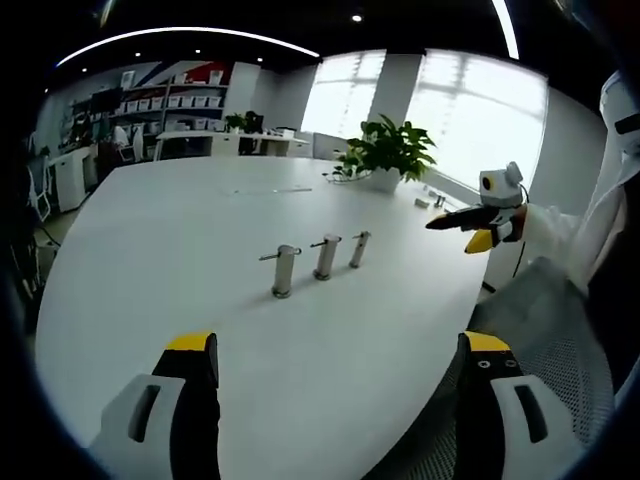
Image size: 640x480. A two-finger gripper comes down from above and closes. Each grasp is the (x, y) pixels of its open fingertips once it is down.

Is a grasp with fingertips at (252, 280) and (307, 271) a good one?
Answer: Yes

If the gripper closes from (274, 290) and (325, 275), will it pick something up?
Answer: No

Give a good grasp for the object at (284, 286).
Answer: [[240, 273], [314, 270]]

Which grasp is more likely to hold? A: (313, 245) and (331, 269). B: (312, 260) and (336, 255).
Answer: A

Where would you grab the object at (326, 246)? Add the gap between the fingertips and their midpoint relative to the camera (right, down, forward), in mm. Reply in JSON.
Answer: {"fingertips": [[310, 253], [340, 262]], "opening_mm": 43, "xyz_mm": [-12, 18, 290]}

